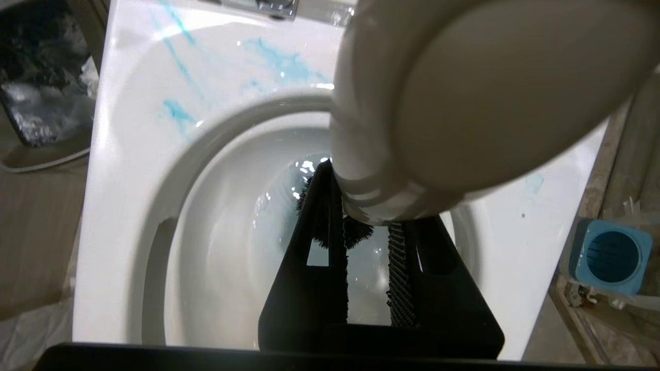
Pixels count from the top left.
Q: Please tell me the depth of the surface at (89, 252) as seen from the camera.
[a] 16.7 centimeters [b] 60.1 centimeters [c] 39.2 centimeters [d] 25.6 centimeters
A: d
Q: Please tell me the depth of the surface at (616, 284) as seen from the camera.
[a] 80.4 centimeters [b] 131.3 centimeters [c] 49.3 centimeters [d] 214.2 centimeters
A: c
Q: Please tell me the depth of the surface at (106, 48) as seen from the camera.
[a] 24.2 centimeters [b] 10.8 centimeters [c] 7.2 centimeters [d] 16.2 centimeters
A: a
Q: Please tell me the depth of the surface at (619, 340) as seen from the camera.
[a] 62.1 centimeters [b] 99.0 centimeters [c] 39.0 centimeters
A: a
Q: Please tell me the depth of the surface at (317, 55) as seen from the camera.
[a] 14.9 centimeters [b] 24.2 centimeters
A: b
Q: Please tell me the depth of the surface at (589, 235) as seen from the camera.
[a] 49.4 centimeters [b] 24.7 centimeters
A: a
